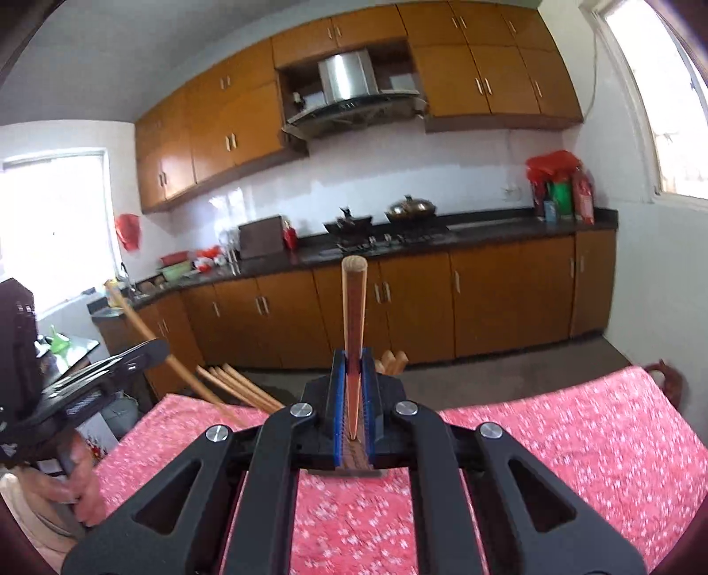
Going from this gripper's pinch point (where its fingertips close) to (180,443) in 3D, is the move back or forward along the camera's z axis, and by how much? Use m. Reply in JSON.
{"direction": "forward", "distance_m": 0.294}

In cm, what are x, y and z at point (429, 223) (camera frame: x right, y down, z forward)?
(50.9, -43.2, 175.6)

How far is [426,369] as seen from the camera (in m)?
1.567

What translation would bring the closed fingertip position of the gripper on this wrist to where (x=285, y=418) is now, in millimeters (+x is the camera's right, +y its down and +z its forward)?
(-21, 2, -57)

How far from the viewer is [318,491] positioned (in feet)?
1.066

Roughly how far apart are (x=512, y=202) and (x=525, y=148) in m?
0.441

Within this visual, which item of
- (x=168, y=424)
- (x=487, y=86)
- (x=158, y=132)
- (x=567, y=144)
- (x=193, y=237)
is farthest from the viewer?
(x=193, y=237)

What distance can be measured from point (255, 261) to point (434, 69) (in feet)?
5.816

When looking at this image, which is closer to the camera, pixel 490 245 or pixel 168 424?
pixel 168 424

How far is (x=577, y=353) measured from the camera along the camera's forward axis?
1.244 meters

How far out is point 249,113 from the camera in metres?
1.463

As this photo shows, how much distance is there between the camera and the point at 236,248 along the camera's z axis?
6.891 ft

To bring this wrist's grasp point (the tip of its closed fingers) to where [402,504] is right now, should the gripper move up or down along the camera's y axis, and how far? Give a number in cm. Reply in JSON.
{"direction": "down", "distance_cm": 26.1}

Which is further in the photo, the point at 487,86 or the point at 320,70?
the point at 320,70

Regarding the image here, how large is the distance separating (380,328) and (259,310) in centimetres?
76.0

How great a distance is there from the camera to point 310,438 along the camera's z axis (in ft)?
0.225

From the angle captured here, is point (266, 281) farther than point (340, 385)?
Yes

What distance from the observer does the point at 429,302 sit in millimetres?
1434

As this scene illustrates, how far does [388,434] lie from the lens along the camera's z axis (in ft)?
0.232

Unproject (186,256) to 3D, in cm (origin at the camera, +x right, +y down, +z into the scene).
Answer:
(-154.1, -28.3, 218.2)

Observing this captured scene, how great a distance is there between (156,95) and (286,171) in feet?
5.473

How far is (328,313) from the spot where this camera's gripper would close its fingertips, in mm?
1447

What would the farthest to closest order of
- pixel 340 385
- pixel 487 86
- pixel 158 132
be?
pixel 158 132, pixel 487 86, pixel 340 385

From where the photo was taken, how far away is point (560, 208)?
1380 millimetres

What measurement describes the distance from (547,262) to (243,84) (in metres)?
2.230

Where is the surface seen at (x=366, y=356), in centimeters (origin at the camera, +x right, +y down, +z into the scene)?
(0.5, 2.9, 11.2)

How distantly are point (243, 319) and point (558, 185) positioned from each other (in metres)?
2.297
